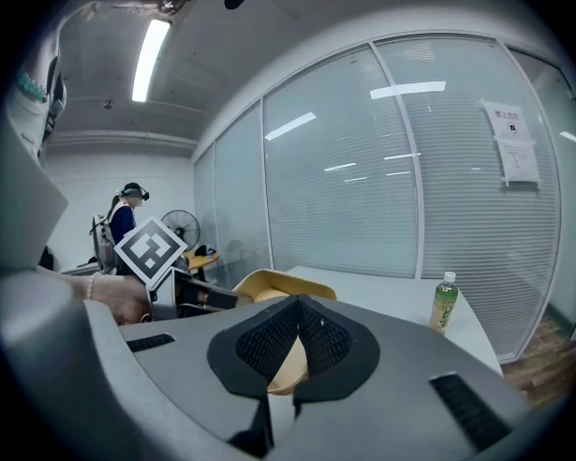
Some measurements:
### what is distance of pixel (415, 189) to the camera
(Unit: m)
The camera is 0.551 m from pixel (415, 189).

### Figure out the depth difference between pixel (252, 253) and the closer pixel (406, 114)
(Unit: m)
Estimated 0.963 m.

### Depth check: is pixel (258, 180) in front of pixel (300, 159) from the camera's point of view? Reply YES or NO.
NO

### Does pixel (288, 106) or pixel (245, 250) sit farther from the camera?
Pixel (245, 250) is further away.

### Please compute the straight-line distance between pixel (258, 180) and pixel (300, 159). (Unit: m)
0.458 m

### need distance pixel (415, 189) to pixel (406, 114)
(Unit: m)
Close to 0.430 m.

